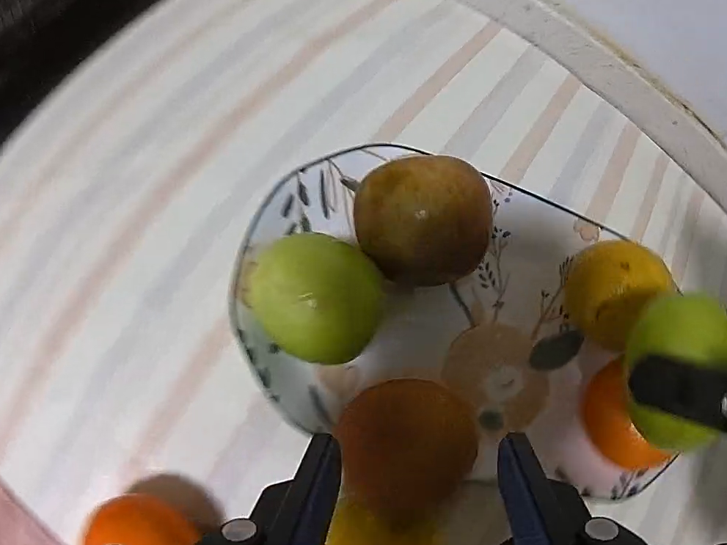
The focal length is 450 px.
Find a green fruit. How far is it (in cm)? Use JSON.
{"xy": [313, 289], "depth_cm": 17.1}
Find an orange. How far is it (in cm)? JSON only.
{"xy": [607, 422], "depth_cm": 21.2}
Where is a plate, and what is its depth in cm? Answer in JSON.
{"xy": [493, 335], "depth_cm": 24.4}
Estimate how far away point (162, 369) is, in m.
0.204
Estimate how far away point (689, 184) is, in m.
0.330
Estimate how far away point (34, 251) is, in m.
0.193
